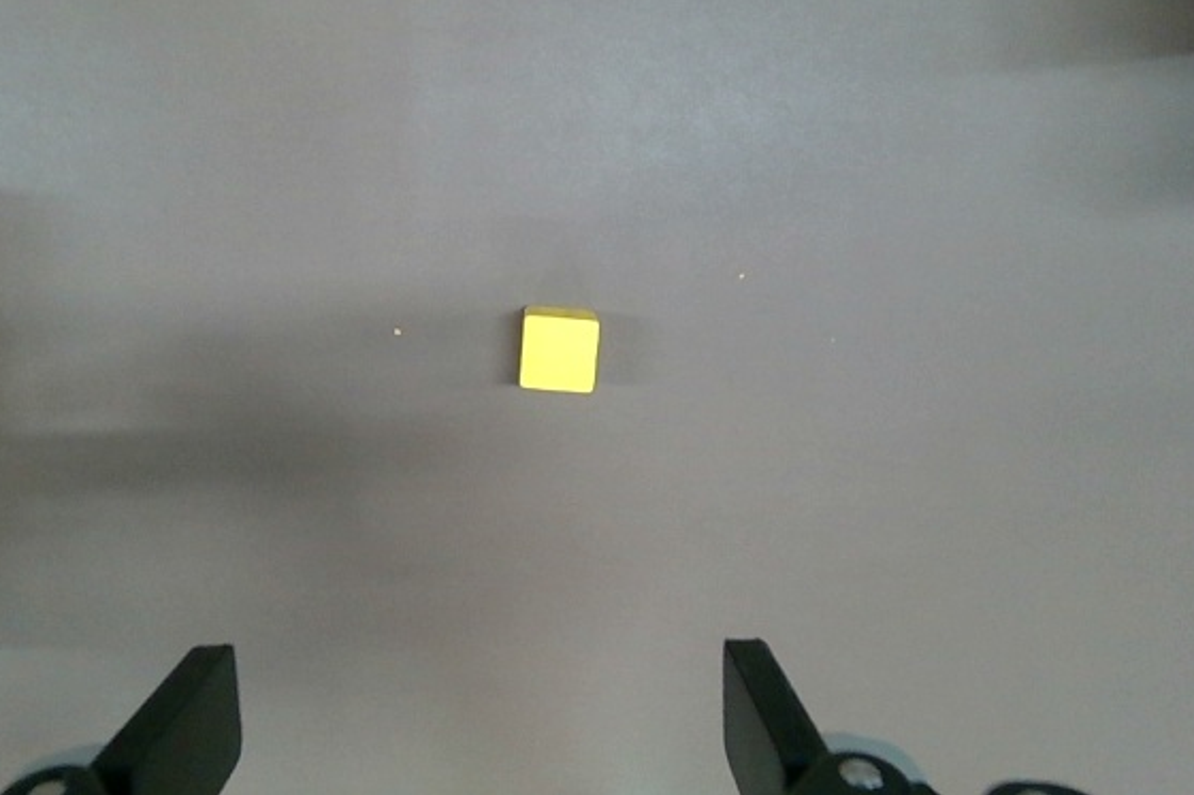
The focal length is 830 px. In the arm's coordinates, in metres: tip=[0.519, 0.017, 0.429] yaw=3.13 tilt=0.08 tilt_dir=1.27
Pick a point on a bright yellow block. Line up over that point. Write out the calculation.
Bright yellow block: at (557, 337)
Where the gripper would land: (526, 338)
Error right in the picture ≈ 0.020 m
Error up in the picture ≈ 0.000 m
Picture right, in the arm's axes = (cos(yaw), sin(yaw)) = (cos(3.13), sin(3.13)) = (-1.000, 0.012)
Picture up, in the arm's axes = (-sin(yaw), cos(yaw)) = (-0.012, -1.000)
Move = error right × picture right + error up × picture up = 0.020 × (-1.000, 0.012) + 0.000 × (-0.012, -1.000) = (-0.020, 0.000) m
Goal = tip + move = (0.519, 0.017) + (-0.020, 0.000) = (0.499, 0.017) m
Length of the move = √((-0.020)² + 0.000²) = 0.02000 m
Lined up already (within 0.02 m)? 0.02000 ≥ 0.02, so no
